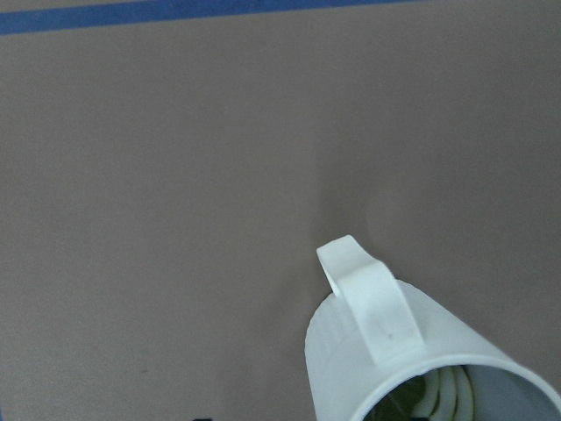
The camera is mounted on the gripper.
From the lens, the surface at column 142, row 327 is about 21.6 cm away.
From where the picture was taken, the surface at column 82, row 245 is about 20.9 cm away.
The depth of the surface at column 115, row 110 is 20.1 cm.
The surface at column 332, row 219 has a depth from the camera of 21.4 cm.
